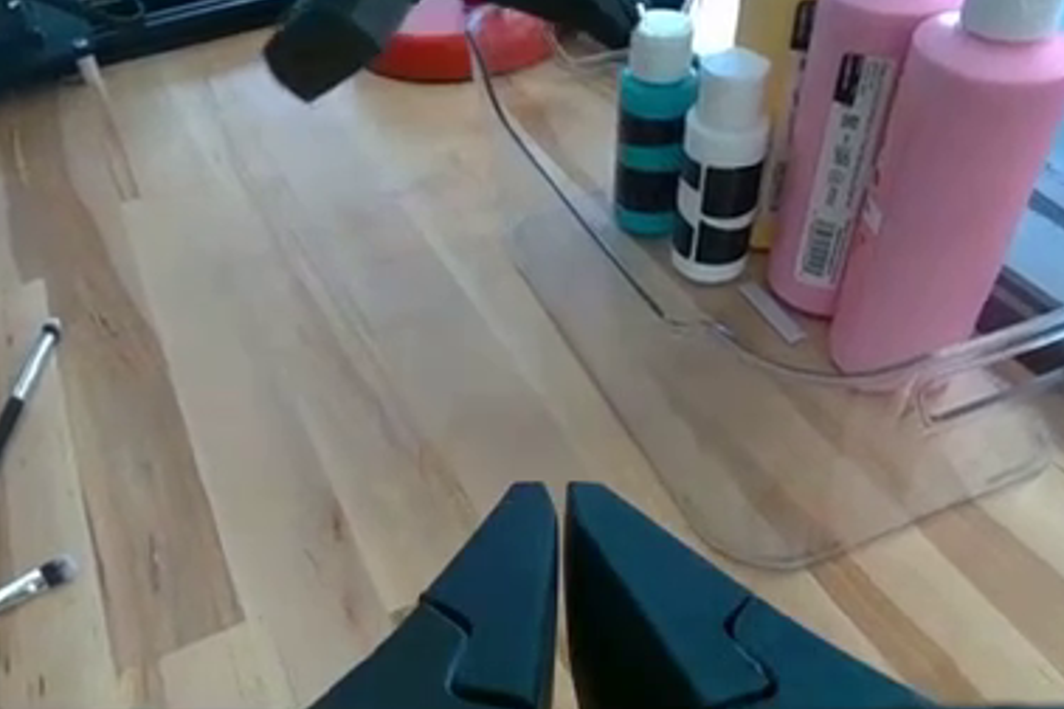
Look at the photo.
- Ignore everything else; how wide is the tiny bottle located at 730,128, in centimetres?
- 3.4 centimetres
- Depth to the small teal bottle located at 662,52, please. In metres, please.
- 0.382 metres
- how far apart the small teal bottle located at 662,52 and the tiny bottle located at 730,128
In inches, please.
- 1.8 inches
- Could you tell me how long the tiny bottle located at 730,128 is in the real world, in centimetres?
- 10.5 centimetres
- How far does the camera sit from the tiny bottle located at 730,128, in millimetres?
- 369 millimetres
